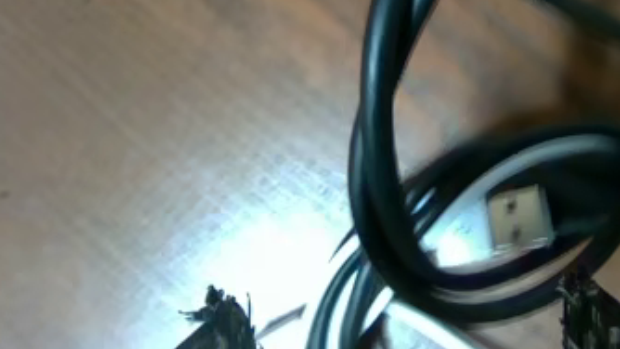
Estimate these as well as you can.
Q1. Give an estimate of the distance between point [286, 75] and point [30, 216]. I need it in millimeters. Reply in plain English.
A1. That's roughly 96 millimetres.

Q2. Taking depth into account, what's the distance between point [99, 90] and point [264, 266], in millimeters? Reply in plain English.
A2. I get 73 millimetres.

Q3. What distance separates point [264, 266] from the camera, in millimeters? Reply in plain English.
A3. Looks like 176 millimetres.

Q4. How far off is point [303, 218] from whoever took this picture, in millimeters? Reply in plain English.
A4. I'd estimate 170 millimetres.

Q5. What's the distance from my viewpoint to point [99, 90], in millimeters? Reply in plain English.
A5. The camera is 189 millimetres from point [99, 90].

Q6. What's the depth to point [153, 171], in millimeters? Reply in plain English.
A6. 185 millimetres, roughly.

